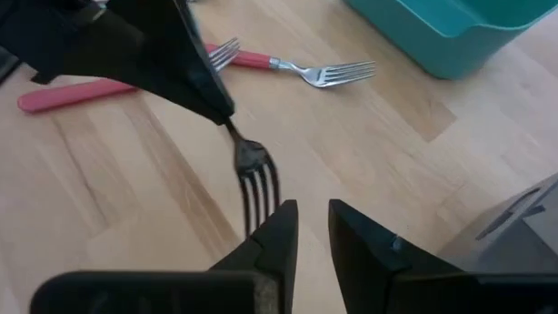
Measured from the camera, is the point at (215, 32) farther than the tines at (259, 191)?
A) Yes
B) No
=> A
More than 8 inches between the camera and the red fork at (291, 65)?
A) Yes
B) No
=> A
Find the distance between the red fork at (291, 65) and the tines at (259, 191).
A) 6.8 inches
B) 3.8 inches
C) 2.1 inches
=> A
